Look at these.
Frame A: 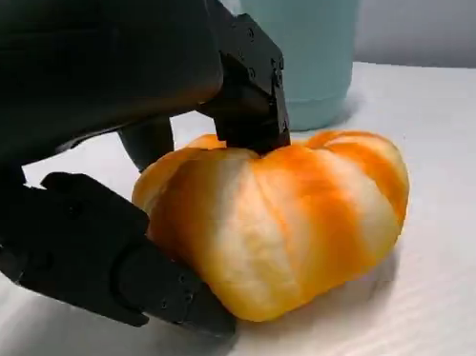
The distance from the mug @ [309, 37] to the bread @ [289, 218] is 15.1 cm.
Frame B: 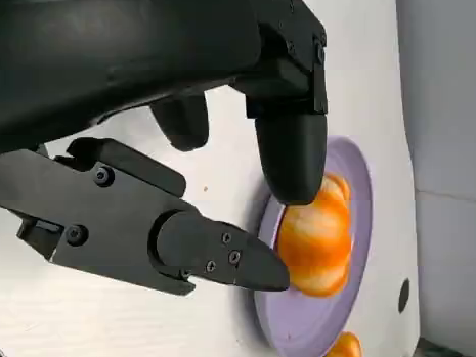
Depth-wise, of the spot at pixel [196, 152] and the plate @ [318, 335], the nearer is the spot at pixel [196, 152].
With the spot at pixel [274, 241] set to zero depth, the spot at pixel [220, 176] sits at -4.1 cm.
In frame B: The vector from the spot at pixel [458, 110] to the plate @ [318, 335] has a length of 34.9 cm.
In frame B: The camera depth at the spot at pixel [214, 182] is 26.2 cm.
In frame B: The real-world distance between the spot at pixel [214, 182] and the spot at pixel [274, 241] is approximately 7.7 cm.
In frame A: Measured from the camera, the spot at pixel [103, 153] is 28.6 cm away.
